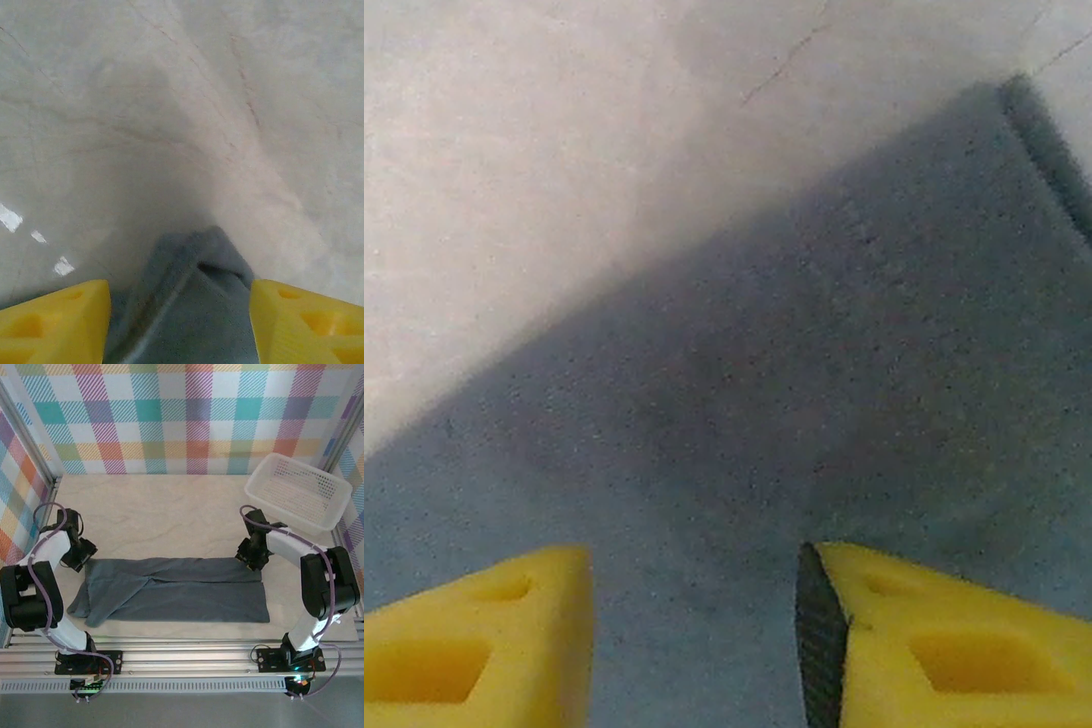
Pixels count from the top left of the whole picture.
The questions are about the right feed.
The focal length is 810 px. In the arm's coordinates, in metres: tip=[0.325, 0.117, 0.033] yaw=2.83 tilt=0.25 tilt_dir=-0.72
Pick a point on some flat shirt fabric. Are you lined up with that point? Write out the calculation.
Flat shirt fabric: at (918, 383)
Going straight down, the gripper lands at: (724, 491)
Offset right in the picture ≈ 0.024 m
Offset up in the picture ≈ 0.019 m
Picture right, in the arm's axes = (cos(yaw), sin(yaw)) = (cos(2.83), sin(2.83)) = (-0.952, 0.307)
Picture up, in the arm's axes = (-sin(yaw), cos(yaw)) = (-0.307, -0.952)
Move = offset right · picture right + offset up · picture up = 0.024 · (-0.952, 0.307) + 0.019 · (-0.307, -0.952) = (-0.029, -0.011) m
Goal = tip + move = (0.325, 0.117) + (-0.029, -0.011) = (0.296, 0.106) m
Distance to move = √((-0.029)² + (-0.011)²) = 0.031 m
Lined up (within 0.02 m)? 0.031 ≥ 0.02, so no
